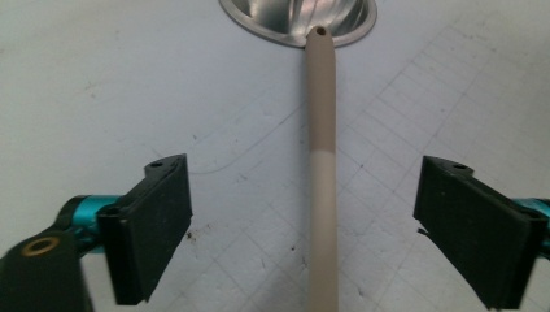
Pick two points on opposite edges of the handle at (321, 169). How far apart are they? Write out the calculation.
Real size ≈ 1.3 cm
Edges: (311, 169), (335, 169)
Size in the image = 335 - 311 = 24 px
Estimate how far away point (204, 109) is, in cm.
18.3
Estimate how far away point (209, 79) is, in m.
0.197
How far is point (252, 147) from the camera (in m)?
0.173
